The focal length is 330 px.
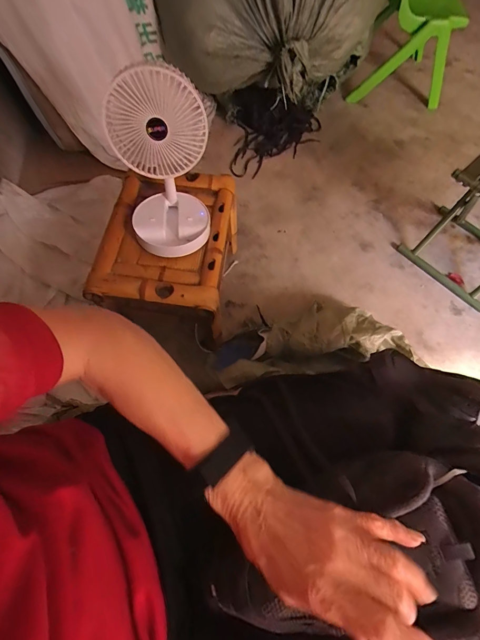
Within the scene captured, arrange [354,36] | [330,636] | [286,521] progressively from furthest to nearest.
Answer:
[354,36] → [330,636] → [286,521]

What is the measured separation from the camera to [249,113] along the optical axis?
1.284 meters

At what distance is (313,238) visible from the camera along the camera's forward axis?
105.8 cm

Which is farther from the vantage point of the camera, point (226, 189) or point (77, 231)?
point (77, 231)

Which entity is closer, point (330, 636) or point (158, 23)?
point (330, 636)

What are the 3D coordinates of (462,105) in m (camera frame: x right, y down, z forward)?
(0.970, -0.935, 1.417)

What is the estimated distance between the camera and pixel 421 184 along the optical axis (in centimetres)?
122.9

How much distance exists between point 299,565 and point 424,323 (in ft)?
2.865

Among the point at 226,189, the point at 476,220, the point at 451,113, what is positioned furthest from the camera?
the point at 451,113

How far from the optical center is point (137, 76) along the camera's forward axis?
476mm

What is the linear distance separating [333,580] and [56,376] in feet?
0.793

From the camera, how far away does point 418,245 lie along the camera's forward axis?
3.321 feet

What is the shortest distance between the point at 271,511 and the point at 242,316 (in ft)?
2.250

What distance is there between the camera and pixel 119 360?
10.72 inches

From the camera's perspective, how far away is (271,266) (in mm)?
1016

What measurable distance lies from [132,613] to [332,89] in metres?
1.640

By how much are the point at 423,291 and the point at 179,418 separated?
0.935m

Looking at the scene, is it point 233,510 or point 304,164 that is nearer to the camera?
point 233,510

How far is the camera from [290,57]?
953mm

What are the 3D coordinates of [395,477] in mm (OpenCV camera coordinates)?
(144, 146, 302)

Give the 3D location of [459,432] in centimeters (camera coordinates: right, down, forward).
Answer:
(26.9, 13.8, 39.9)

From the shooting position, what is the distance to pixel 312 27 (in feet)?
3.028

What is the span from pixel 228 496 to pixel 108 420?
221 millimetres
